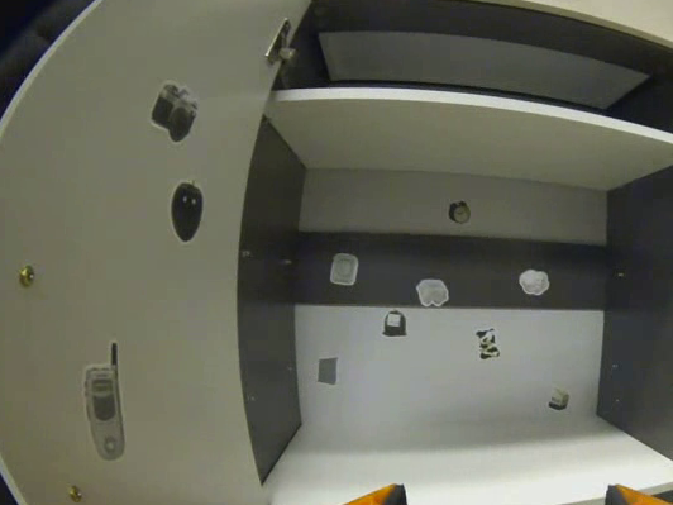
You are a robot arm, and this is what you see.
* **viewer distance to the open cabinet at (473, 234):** 57.7cm
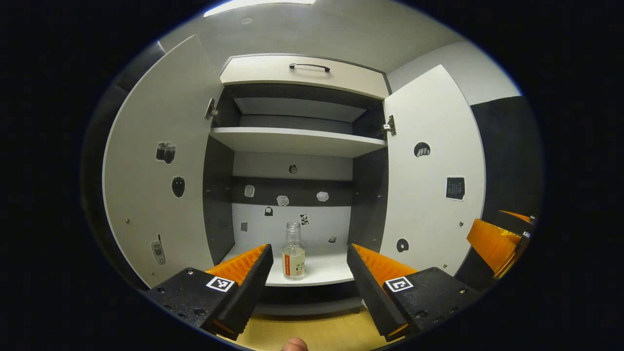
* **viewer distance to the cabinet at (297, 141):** 42.4cm
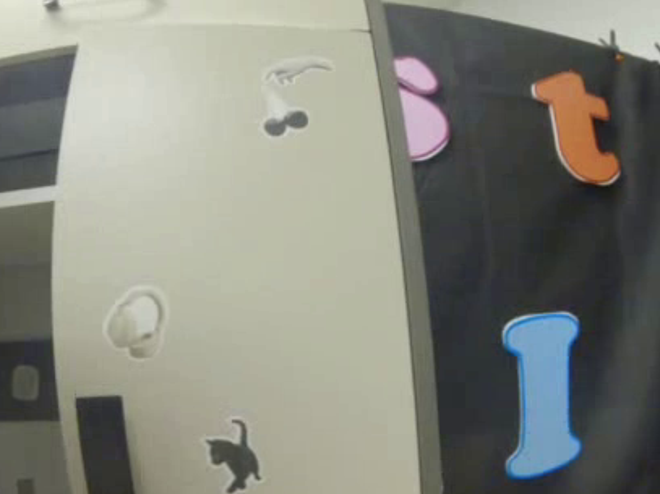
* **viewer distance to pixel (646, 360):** 85.4cm
